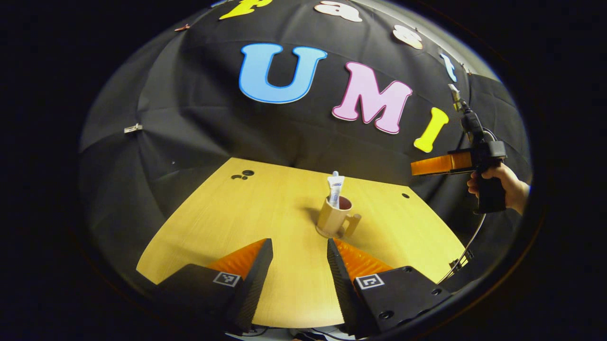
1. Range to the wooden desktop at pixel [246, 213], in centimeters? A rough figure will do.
Around 41 cm.
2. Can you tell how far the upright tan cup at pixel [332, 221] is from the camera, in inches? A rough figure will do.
Somewhere near 15 in.
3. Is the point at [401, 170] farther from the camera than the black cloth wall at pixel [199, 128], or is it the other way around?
The point at [401, 170] is farther.
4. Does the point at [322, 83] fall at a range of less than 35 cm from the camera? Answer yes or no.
No.
